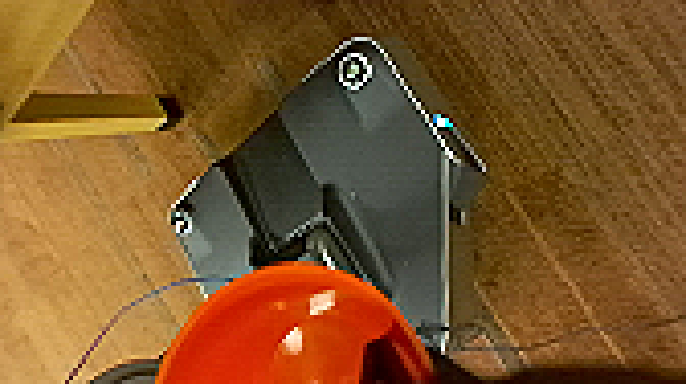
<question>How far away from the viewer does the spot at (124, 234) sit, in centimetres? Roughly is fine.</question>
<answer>approx. 139 centimetres</answer>
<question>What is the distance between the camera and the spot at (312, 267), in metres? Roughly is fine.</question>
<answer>approx. 0.14 metres</answer>
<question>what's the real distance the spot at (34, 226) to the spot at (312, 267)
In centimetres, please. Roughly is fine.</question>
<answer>approx. 202 centimetres</answer>
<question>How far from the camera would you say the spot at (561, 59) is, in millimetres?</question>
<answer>approx. 727 millimetres</answer>
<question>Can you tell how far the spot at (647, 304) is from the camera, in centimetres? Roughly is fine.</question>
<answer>approx. 74 centimetres</answer>
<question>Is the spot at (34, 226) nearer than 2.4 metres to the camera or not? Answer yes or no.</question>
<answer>yes</answer>
